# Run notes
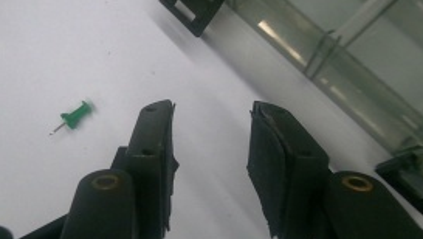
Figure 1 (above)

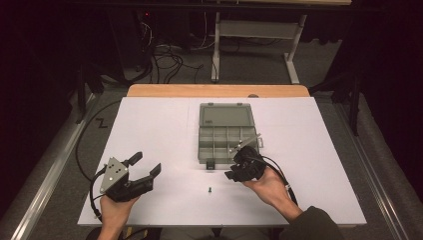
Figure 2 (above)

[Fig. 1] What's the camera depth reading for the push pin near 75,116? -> 154mm.
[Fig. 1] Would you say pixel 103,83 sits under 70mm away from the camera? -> No.
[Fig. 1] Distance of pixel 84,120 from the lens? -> 157mm.
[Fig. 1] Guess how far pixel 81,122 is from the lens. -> 157mm.
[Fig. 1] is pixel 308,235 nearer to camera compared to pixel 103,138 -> Yes.
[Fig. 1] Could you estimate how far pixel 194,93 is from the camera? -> 157mm.
